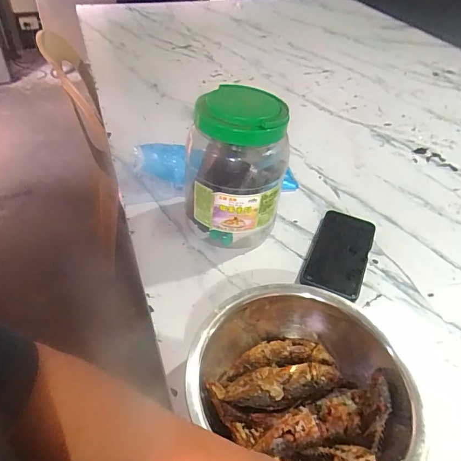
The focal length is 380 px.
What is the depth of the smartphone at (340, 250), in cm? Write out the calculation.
Opposite edges: (352, 216), (326, 291)
True size across the line of sight: about 11.9 cm
Size in pixels = sqrt((352 - 326)^2 + (291 - 216)^2) = 79 px
Depth = focal length * true size / size in pixels = 380 * 11.9 / 79 = 57.2 cm
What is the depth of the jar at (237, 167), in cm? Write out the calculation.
Opposite edges: (242, 85), (231, 249)
True size across the line of sight: about 23.6 cm
Size in pixels = sqrt((242 - 231)^2 + (249 - 85)^2) = 164 px
Depth = focal length * true size / size in pixels = 380 * 23.6 / 164 = 54.7 cm
